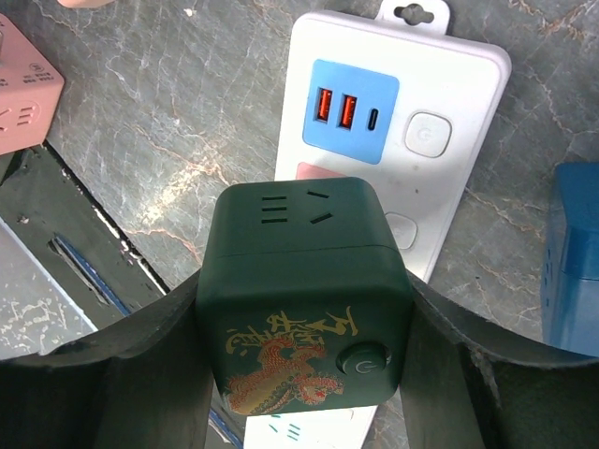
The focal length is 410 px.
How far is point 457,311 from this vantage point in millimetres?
97

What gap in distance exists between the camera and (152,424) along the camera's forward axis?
79 mm

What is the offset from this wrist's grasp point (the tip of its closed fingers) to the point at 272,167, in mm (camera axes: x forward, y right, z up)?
(66, -17, 47)

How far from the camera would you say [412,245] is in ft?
0.541

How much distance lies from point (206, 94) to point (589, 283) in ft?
0.615

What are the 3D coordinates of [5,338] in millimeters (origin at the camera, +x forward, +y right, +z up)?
(486, -349, -135)

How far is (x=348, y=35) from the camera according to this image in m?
0.141

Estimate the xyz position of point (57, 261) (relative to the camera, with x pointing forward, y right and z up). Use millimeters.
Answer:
(351, -207, -32)

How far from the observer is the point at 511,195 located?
168 millimetres

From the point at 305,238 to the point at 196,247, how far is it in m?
0.173

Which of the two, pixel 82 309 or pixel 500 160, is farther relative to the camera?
pixel 82 309

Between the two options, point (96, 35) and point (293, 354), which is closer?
point (293, 354)

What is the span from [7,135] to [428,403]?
0.283 meters

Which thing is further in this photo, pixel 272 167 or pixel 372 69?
pixel 272 167

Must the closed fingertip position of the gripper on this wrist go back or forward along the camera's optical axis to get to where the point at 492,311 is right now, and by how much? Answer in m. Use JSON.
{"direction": "forward", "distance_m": 0.045}

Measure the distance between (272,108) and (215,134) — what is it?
0.132ft

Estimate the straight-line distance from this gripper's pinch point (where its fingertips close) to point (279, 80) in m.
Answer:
0.096

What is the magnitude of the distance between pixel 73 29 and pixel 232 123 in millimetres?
114

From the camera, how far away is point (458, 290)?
19.8 cm

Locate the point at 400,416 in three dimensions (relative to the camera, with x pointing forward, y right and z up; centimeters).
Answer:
(25.5, 6.4, -12.3)

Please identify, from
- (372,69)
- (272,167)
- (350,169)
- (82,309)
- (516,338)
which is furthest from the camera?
(82,309)

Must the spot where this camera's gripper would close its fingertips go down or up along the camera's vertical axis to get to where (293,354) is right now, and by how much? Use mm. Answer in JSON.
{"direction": "down", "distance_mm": 17}

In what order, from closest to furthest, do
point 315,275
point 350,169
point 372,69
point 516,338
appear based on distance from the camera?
1. point 516,338
2. point 315,275
3. point 372,69
4. point 350,169

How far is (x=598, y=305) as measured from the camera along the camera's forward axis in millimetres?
113

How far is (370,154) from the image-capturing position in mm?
156

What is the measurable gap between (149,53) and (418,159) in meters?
0.159

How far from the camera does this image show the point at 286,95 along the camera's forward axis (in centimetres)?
16.2
